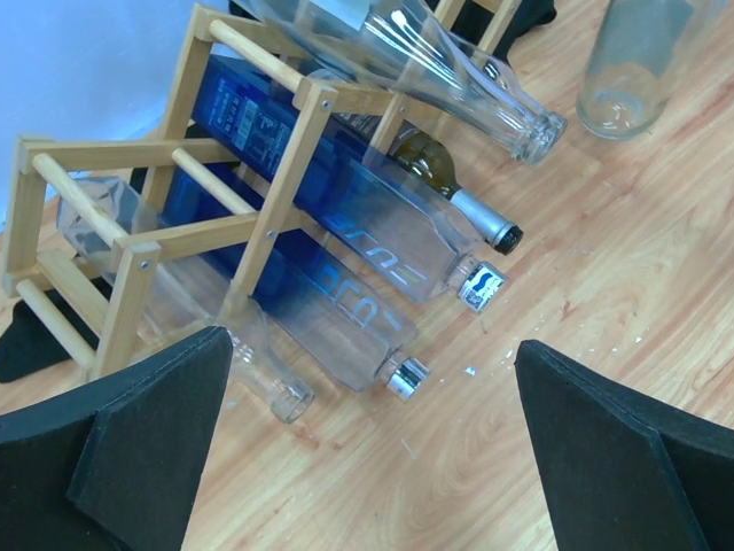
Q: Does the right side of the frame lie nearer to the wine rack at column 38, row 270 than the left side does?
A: No.
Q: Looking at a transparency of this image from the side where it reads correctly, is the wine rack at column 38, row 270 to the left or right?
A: Left.
